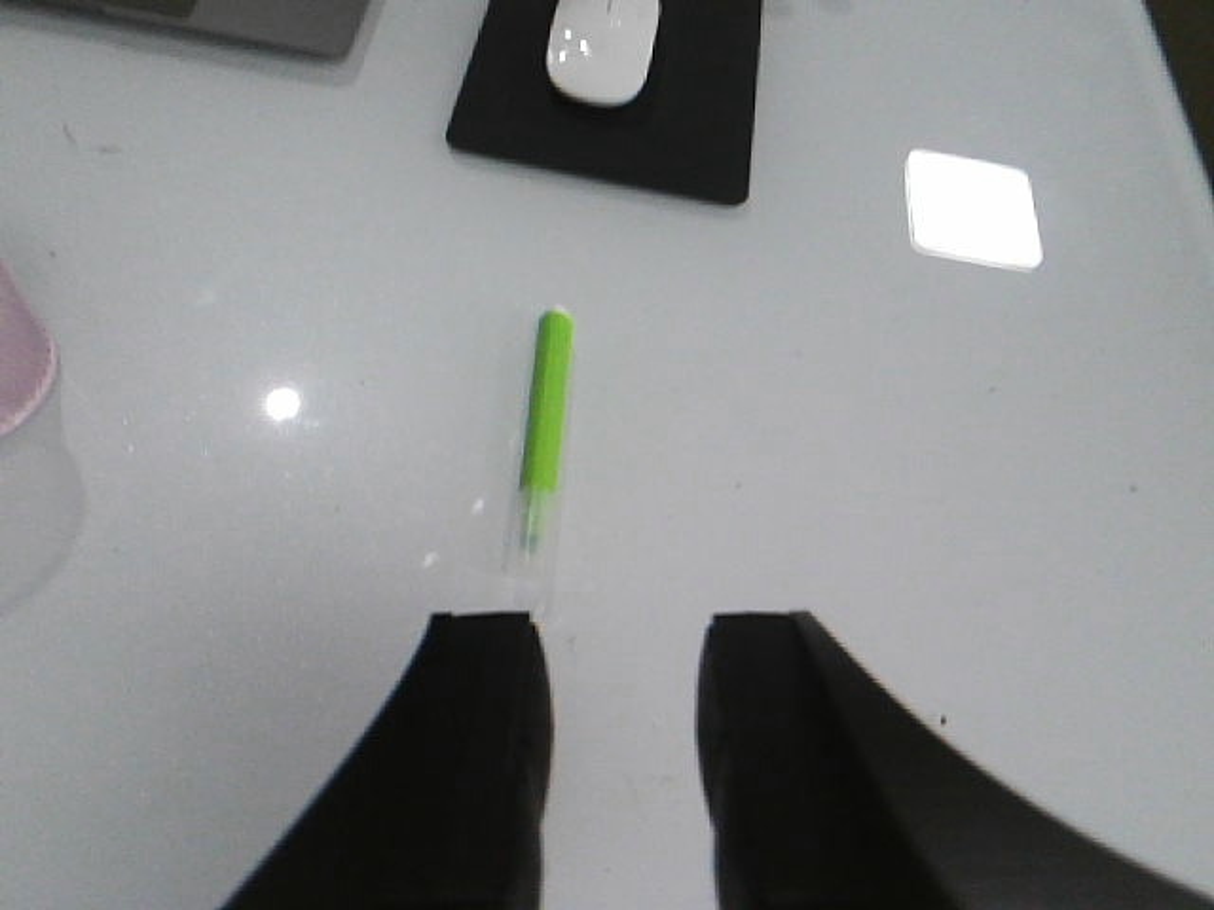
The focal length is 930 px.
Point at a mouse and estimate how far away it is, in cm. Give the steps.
Pixel: (600, 38)
Opposite edges: (547, 54), (651, 54)
Size in the image = 651 - 547 = 104 px
Physical size ≈ 5.7 cm
Depth = focal length · physical size / size in the image = 930 · 5.7 / 104 = 51.0 cm
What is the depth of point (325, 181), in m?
0.464
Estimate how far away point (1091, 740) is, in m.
0.376
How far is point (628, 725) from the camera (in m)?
0.352
